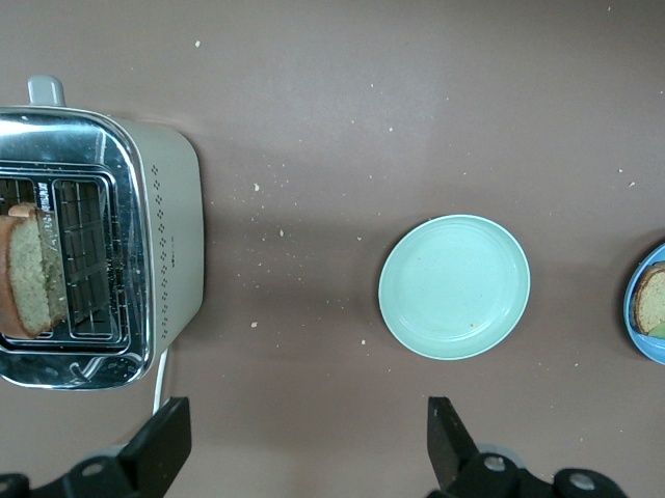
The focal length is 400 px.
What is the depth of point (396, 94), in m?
0.49
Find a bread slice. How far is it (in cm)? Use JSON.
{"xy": [33, 301], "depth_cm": 32.1}
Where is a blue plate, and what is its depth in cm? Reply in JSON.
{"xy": [455, 279], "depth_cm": 53.7}
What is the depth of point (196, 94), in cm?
48.0
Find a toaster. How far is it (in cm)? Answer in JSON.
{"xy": [114, 182], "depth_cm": 32.2}
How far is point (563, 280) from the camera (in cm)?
54.9
